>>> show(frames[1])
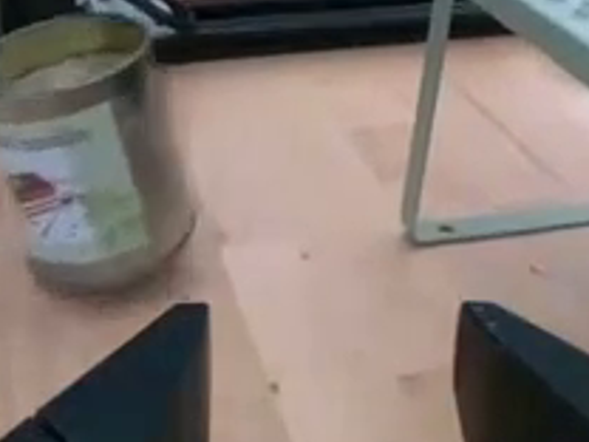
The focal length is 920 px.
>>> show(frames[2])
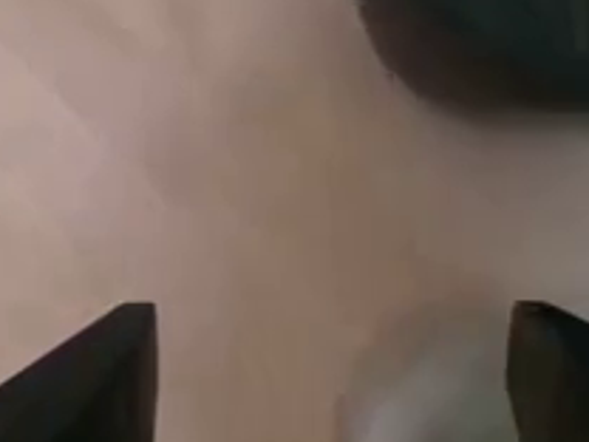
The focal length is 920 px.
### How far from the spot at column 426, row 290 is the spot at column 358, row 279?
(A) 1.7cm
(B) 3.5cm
(A)

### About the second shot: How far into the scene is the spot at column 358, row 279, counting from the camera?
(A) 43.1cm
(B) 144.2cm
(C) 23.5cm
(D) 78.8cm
(C)

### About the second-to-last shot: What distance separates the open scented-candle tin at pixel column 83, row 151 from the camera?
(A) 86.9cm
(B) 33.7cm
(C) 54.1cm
(B)

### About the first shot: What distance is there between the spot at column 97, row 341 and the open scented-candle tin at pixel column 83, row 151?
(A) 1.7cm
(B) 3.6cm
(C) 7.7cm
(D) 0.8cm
(C)

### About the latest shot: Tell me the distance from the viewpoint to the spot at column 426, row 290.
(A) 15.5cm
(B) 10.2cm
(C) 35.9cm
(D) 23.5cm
(D)

